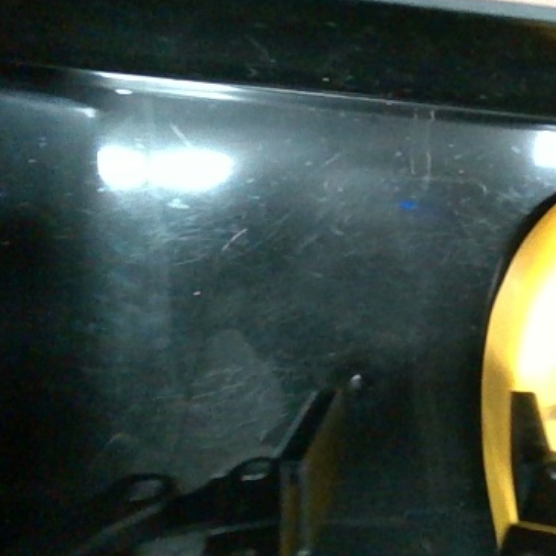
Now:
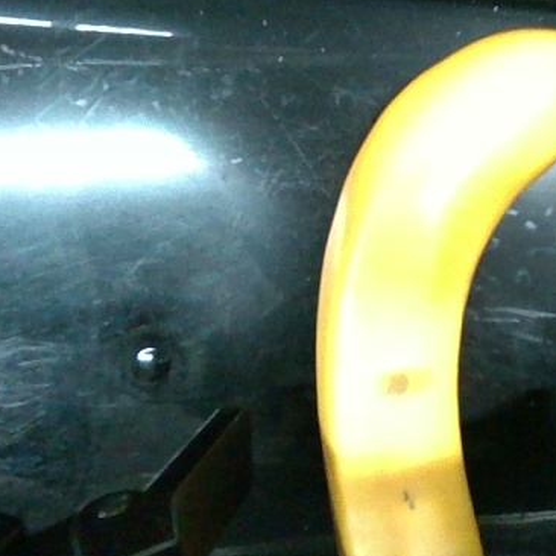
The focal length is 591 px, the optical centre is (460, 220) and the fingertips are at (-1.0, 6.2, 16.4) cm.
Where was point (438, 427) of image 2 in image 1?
out of view
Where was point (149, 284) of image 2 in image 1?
[363, 328]
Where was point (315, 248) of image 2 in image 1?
[479, 307]
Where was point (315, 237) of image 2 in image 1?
[479, 299]
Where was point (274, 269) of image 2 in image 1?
[449, 320]
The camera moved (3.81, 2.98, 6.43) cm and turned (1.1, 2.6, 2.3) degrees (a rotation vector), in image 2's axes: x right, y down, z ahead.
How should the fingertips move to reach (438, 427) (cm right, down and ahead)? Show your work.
Match in image 1: out of view, so can't triangulate
Depth ≈ 13.2 cm
Right of the camera = (x - centre x) × depth / focal length = (438 - 460) × 13.2 / 591 = -0.5 cm
Down from the camera = (y - centre y) × depth / focal length = (427 - 220) × 13.2 / 591 = 4.6 cm
Offset = (right, down, depth) - fingertips = (-0.5, 4.6, 13.2) - (-1.0, 6.2, 16.4) = (0.5, -1.6, -3.2) cm
Is that point where the fingertips would close? no
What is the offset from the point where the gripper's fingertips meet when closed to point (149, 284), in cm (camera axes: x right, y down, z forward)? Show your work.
Match in image 1: (363, 328)
Lens distortion: small
With the camera's turn undone = (363, 328) rotated by (-1.1, -2.6, -2.3) degrees = (340, 345)
Shift in x = 340 - 149 = 191 px
Pixels from centre = 340 - 460 = -120 px
Depth = (focal length × move right - pixels from centre × move ahead) / shift = (591 × 3.81 - (-120) × 6.43) / 191 = (2251.71 - (-771.6)) / 191 = 3023.31 / 191 = 15.8 cm
Right of the camera = (x - centre x) × depth / focal length = (149 - 460) × 15.8 / 591 = -8.3 cm
Down from the camera = (y - centre y) × depth / focal length = (284 - 220) × 15.8 / 591 = 1.7 cm
Offset = (right, down, depth) - fingertips = (-8.3, 1.7, 15.8) - (-1.0, 6.2, 16.4) = (-7.3, -4.5, -0.6) cm
Is that point where the fingertips would close? no
